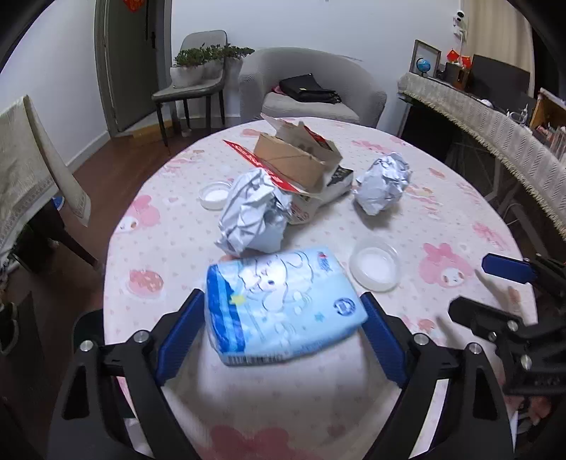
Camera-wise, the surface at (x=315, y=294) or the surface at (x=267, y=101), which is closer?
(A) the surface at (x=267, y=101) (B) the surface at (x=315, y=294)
B
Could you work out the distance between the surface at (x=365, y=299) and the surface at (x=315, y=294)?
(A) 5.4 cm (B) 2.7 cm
B
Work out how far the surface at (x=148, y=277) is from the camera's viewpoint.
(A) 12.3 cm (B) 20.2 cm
A
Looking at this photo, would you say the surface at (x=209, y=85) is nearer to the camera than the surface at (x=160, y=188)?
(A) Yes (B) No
B
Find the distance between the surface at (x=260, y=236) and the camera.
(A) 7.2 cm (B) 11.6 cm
B
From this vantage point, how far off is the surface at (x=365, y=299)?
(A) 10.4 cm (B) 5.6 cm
A
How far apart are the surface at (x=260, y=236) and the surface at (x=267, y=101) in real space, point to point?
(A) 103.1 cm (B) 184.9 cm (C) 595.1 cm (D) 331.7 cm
A
